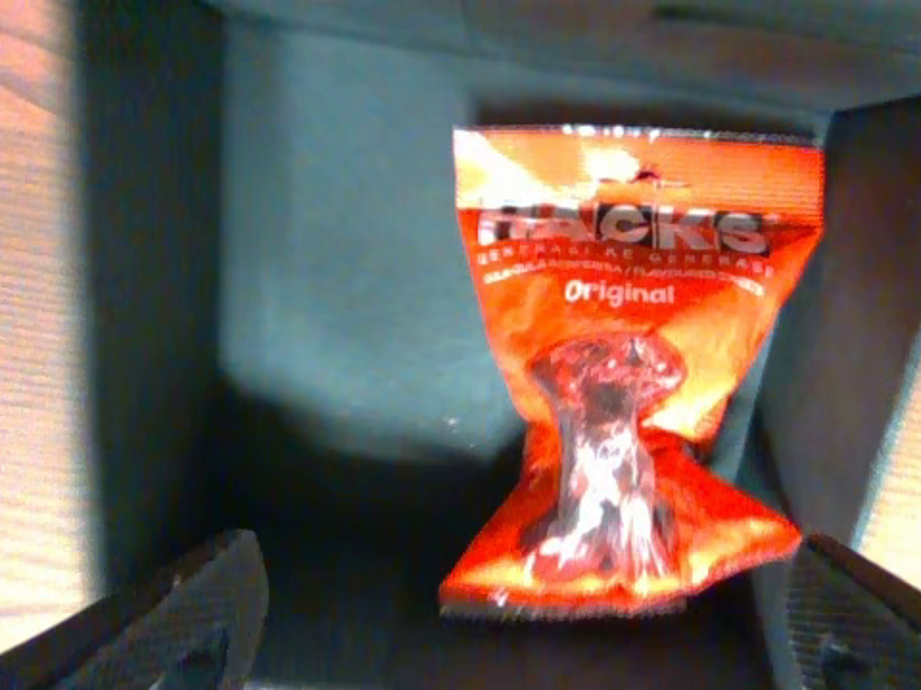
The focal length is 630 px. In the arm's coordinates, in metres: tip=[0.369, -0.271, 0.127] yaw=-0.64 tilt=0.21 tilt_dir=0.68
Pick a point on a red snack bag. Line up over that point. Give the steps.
Red snack bag: pixel (641, 230)
Spot straight below the gripper: (500, 374)
Error right in the picture: about 0.040 m
Error up in the picture: about 0.043 m
Picture right, in the arm's axes = (cos(yaw), sin(yaw)) = (cos(-0.64), sin(-0.64)) = (0.802, -0.597)
Picture up, in the arm's axes = (-sin(yaw), cos(yaw)) = (0.597, 0.802)
Move = error right * picture right + error up * picture up = 0.040 * (0.802, -0.597) + 0.043 * (0.597, 0.802) = (0.058, 0.011) m
Goal = tip + move = (0.369, -0.271) + (0.058, 0.011) = (0.427, -0.260) m
Distance to move = sqrt(0.058^2 + 0.011^2) = 0.059 m
Lined up before the move (within 0.02 m)? 0.059 >= 0.02, so no
